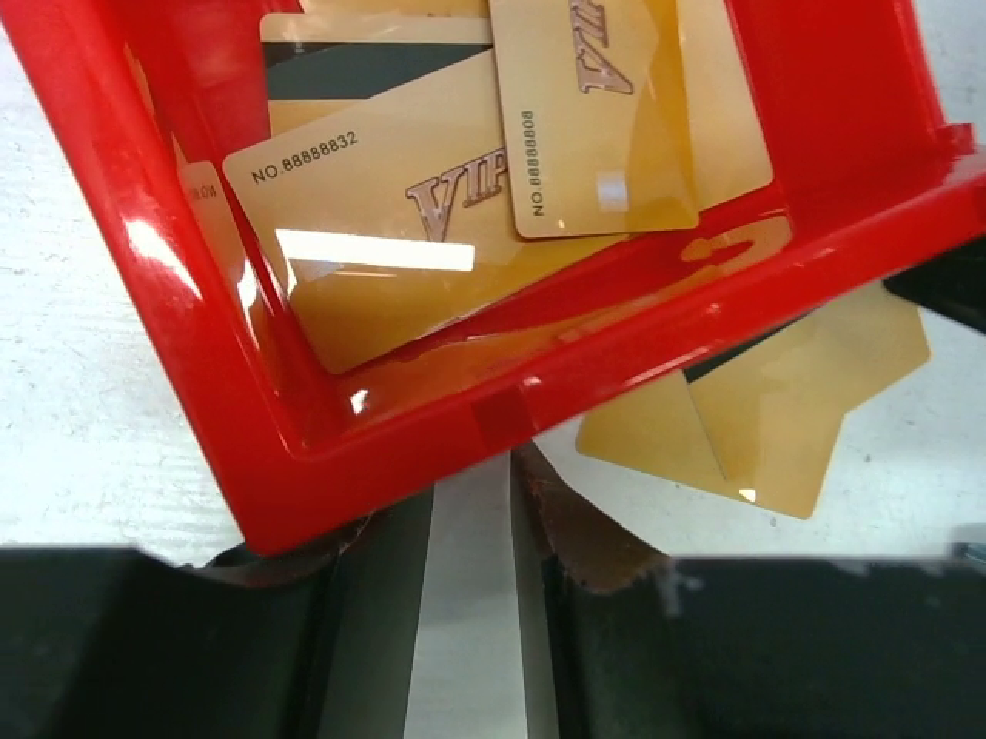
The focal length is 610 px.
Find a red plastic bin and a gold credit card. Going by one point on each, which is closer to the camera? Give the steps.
Red plastic bin: at (638, 308), depth ≈ 8.9 cm
Gold credit card: at (378, 203), depth ≈ 14.0 cm
Comparison: 8.9 < 14.0
Closer: red plastic bin
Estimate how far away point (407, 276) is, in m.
0.14
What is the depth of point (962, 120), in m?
0.19
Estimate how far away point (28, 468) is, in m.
0.13
